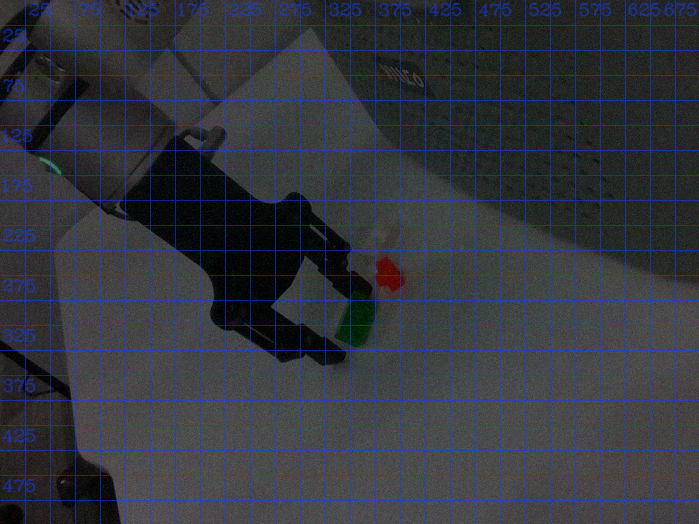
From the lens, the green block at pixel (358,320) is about 39.7 cm away.
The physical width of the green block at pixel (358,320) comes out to 1.9 cm.
